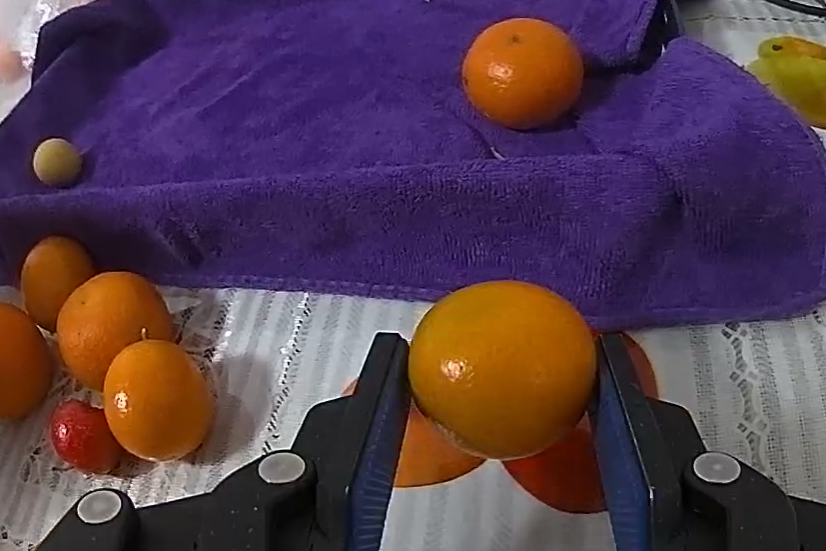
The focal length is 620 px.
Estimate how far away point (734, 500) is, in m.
0.069
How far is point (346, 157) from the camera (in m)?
0.221
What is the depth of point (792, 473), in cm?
11.8
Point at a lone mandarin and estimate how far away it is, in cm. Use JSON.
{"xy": [522, 72], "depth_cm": 19.8}
